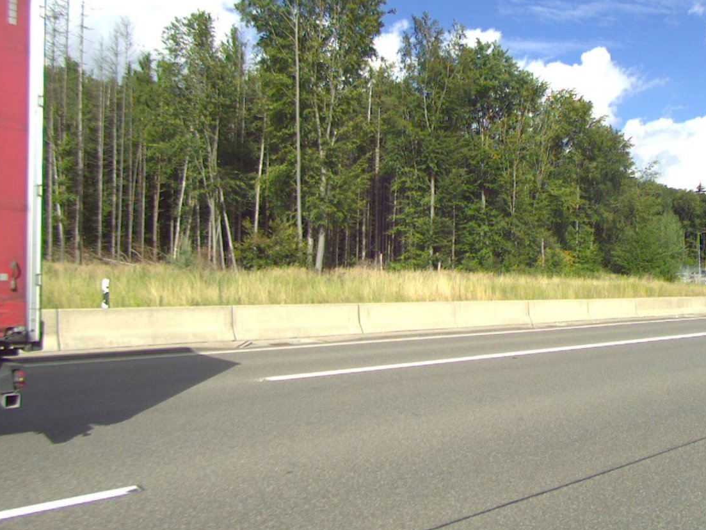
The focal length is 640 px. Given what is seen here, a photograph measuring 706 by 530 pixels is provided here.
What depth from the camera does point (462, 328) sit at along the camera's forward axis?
17831 mm

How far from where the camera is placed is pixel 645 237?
6812cm

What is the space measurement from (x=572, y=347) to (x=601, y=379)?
177 inches

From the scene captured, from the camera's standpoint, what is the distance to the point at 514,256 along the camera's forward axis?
212ft

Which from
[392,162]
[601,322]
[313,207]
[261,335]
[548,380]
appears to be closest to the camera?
[548,380]

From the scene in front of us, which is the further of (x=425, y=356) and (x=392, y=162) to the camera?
(x=392, y=162)

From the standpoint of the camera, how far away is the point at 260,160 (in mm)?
57702

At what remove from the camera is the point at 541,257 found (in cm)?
6575

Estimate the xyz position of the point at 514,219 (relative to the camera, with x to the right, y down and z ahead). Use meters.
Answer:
(16.75, -4.50, 64.19)

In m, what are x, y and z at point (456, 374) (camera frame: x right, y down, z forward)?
(1.62, 1.64, 9.73)

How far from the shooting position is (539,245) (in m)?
61.2

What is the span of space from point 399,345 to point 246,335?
349 centimetres

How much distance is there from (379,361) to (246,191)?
164 ft

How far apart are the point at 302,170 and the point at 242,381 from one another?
43147mm

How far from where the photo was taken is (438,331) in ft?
56.3

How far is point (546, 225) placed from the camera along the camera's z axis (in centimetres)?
6959

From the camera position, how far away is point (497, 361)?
36.6 ft

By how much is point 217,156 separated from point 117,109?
5539 cm

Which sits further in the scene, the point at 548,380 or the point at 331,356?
the point at 331,356

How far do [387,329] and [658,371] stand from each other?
321 inches

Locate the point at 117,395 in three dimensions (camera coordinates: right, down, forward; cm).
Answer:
(-291, 156, 822)

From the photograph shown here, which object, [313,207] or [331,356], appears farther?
[313,207]

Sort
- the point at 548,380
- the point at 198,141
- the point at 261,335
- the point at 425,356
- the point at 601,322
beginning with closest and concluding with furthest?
the point at 548,380 → the point at 425,356 → the point at 261,335 → the point at 601,322 → the point at 198,141
